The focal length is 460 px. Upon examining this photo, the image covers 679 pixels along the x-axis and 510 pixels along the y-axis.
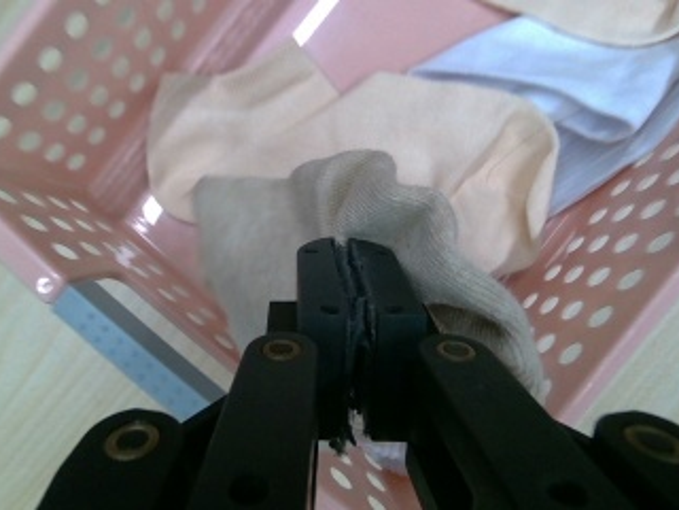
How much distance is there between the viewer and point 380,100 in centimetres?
20.2

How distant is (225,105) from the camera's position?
211mm

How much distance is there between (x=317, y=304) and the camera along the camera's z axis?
8.6 cm

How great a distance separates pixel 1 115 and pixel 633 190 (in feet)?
0.784

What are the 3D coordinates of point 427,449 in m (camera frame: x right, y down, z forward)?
(0.014, 0.031, 0.074)

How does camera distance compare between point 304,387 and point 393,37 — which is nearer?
point 304,387

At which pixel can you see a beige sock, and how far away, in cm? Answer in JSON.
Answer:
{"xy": [363, 224], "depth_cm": 12.4}

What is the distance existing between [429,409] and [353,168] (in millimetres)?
75

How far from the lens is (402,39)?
0.732 feet

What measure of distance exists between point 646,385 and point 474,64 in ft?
0.550

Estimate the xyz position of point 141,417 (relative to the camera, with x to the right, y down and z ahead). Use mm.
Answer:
(-26, 22, 59)

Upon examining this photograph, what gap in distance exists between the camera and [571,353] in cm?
15.3

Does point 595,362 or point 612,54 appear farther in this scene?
point 612,54

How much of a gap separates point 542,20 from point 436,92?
0.067 metres

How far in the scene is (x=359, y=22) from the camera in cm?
22.3

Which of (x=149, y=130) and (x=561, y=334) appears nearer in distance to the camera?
(x=561, y=334)

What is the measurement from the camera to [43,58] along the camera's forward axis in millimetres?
151

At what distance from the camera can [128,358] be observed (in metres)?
0.137
